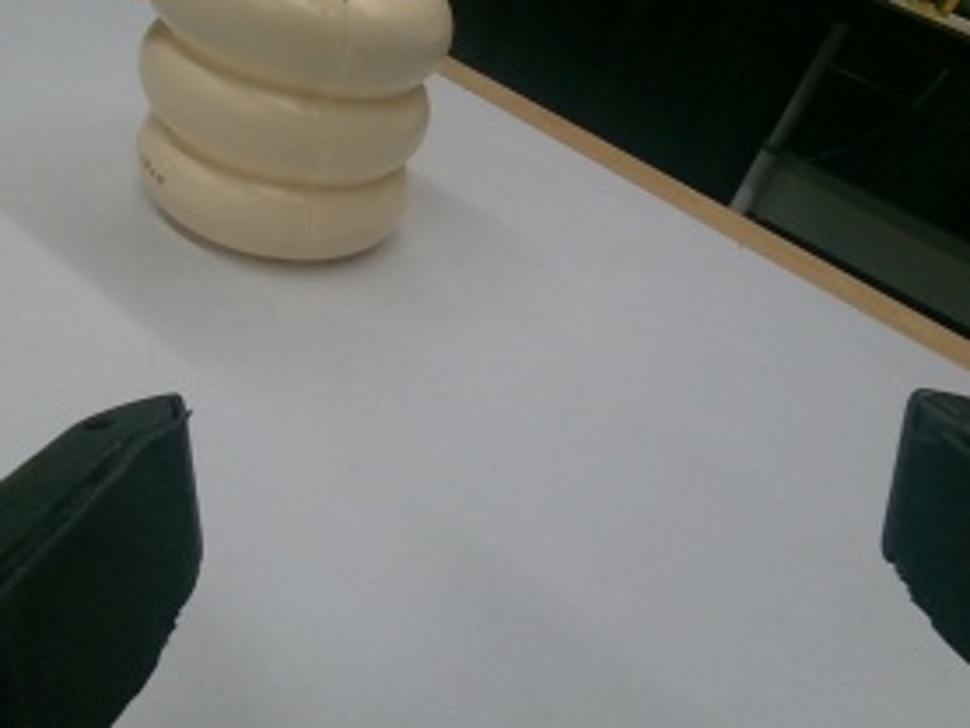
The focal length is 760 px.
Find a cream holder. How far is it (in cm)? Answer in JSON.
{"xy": [292, 54], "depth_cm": 23.0}
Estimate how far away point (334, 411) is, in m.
0.233
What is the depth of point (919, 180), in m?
1.633
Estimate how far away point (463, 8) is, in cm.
157.1
